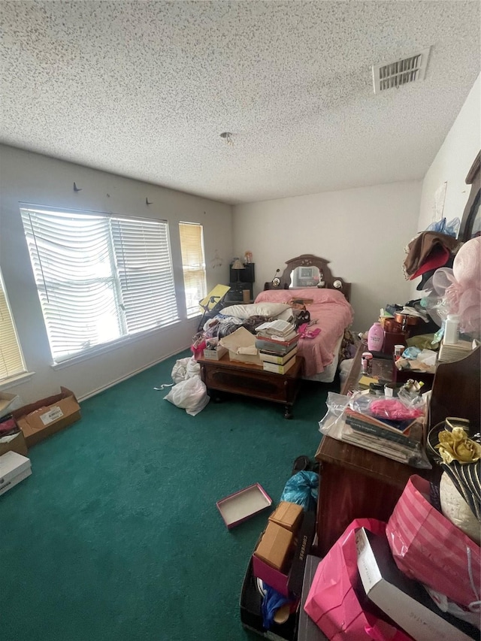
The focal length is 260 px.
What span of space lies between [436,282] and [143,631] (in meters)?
1.86

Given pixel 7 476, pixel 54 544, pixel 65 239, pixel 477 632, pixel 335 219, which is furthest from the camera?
pixel 335 219

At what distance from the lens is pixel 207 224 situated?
4.35 meters

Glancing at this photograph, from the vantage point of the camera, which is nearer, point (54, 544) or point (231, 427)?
point (54, 544)

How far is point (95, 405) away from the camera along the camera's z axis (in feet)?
8.64

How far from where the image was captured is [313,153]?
2500mm

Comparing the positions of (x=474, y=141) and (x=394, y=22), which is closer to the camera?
(x=394, y=22)

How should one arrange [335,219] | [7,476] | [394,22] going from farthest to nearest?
1. [335,219]
2. [7,476]
3. [394,22]

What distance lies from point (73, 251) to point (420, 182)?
14.5 feet

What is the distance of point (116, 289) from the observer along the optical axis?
3.10 meters

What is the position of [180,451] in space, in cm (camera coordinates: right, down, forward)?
(-45, 98, 196)

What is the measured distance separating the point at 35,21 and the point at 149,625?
2.43 metres

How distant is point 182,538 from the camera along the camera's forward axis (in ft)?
4.50

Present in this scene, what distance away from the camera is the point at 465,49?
121 centimetres

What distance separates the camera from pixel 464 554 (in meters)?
0.59

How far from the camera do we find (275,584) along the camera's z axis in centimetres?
99

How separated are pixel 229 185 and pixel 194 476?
3.36 meters

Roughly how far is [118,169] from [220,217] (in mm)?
2132

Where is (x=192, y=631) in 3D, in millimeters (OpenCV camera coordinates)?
(-189, 1230, 1032)

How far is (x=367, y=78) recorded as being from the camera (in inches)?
55.5

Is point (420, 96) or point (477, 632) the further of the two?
point (420, 96)

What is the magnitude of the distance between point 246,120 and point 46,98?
120 centimetres

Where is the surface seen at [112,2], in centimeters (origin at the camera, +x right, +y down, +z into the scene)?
(-46, -114, 94)
